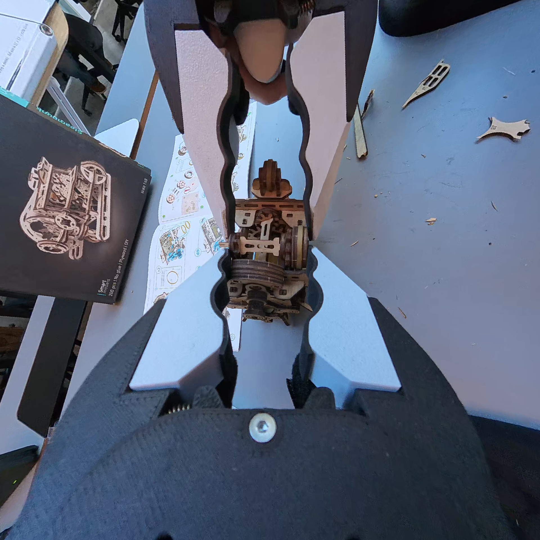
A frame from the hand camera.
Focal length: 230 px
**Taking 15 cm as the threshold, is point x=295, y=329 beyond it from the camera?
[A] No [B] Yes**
[B]

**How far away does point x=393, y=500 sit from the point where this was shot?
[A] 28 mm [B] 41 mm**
[B]

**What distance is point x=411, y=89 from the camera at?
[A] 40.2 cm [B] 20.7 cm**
[B]

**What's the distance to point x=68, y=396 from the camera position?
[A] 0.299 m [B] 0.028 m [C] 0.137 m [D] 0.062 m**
[A]

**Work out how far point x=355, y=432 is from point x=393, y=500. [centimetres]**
1.1 cm

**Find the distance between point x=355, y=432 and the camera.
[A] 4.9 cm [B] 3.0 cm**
[A]

